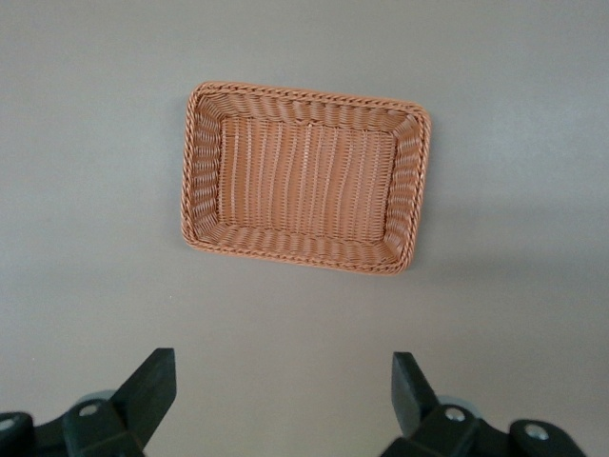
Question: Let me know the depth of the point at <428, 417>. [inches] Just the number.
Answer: 4.2

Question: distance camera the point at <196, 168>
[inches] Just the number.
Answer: 21.7

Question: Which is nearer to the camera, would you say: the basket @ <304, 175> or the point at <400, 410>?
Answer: point at <400, 410>

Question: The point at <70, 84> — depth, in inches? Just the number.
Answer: 23.3

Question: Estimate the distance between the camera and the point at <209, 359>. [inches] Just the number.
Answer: 25.3

